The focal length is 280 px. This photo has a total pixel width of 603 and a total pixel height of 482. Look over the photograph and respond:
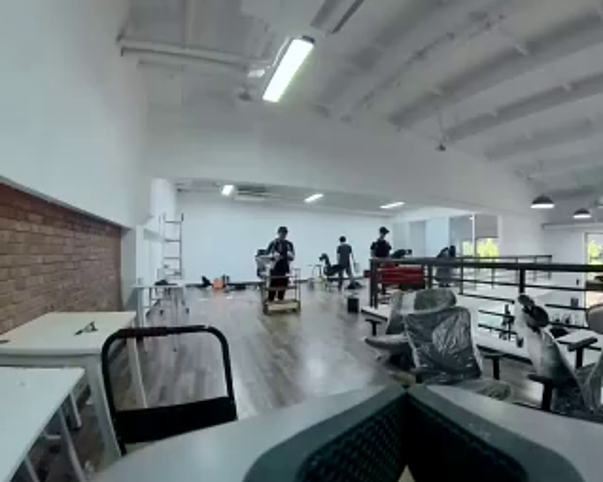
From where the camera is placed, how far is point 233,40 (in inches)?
106.69

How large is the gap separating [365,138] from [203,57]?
2.990 meters

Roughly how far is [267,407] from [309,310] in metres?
3.264

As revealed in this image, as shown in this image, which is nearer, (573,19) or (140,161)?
(573,19)

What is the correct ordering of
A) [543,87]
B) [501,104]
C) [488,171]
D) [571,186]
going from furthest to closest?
[488,171] → [571,186] → [501,104] → [543,87]

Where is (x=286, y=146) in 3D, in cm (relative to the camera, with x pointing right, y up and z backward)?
(-26.1, 139.1, -425.3)

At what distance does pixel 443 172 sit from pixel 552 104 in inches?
94.09

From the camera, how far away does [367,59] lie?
9.847ft

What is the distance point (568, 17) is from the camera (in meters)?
1.601

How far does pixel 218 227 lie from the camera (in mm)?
6081

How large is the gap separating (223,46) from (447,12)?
7.370 ft

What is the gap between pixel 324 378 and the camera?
238.8cm

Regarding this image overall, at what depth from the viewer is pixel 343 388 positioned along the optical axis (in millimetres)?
2161

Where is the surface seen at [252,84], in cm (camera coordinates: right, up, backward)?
(-62.6, 174.5, -312.6)

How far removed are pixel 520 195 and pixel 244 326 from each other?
664.4cm

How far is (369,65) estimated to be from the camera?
311.3 cm

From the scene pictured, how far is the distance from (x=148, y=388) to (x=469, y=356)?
8.506 feet

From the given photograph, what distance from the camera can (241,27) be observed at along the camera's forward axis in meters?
2.499

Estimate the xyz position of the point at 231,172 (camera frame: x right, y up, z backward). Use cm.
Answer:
(-97.4, 92.0, -402.1)

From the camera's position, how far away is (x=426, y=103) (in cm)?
386.2

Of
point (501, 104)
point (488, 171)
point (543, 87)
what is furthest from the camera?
point (488, 171)

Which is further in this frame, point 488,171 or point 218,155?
point 488,171

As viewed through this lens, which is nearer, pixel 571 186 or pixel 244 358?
pixel 244 358
